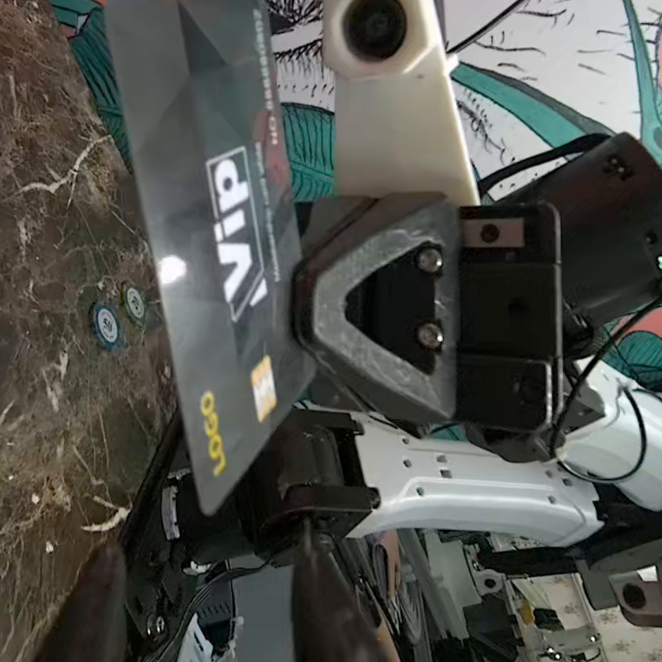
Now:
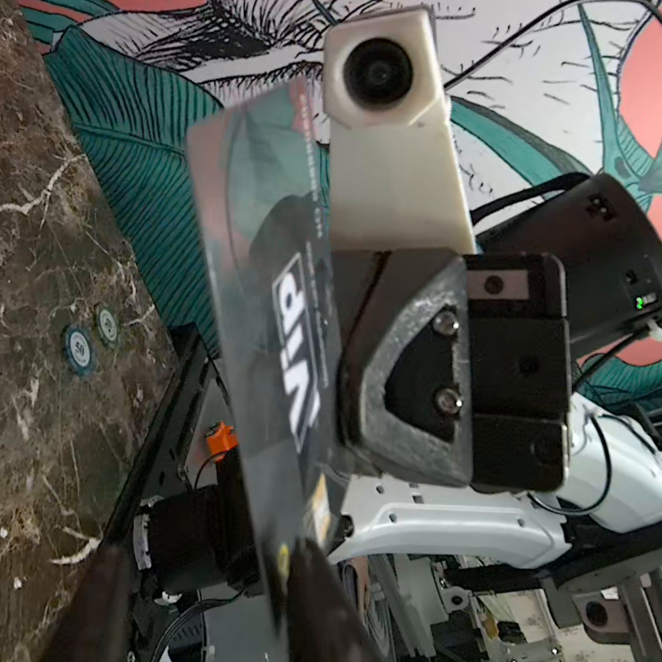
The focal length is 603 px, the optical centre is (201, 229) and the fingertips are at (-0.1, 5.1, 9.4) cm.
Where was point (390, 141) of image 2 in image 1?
[387, 91]
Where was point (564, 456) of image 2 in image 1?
[572, 413]
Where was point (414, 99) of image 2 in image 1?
[409, 49]
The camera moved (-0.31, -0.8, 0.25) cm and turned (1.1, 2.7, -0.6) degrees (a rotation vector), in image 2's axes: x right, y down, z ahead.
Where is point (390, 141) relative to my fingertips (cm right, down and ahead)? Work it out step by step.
In image 1: (387, 91)
Lens distortion: small, but non-square pixels can throw off triangulation
Depth ≈ 20.3 cm
Right of the camera ≈ 6.4 cm
Down from the camera ≈ -2.8 cm
From the fingertips = (right, down, depth) − fingertips = (6.4, -2.8, 20.3) − (-0.1, 5.1, 9.4) = (6.5, -7.9, 10.9) cm
Between the fingers? no
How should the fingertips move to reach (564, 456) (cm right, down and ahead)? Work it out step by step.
In image 1: (572, 413)
Lens distortion: small, but non-square pixels can throw off triangulation
Depth ≈ 17.3 cm
Right of the camera ≈ 10.5 cm
Down from the camera ≈ 6.1 cm
From the fingertips = (right, down, depth) − fingertips = (10.5, 6.1, 17.3) − (-0.1, 5.1, 9.4) = (10.6, 1.0, 7.9) cm
Between the fingers? no
